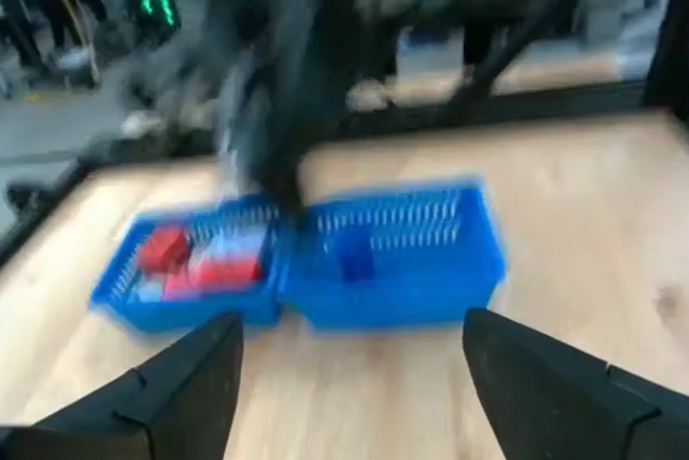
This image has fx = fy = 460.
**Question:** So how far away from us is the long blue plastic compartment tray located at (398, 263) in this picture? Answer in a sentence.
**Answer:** Along the camera's viewing axis, the long blue plastic compartment tray located at (398, 263) is 39.1cm out.

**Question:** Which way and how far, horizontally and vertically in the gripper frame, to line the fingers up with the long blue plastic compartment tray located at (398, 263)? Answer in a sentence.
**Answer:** It's 6.4cm to the right and 9.2cm down in the gripper's frame.

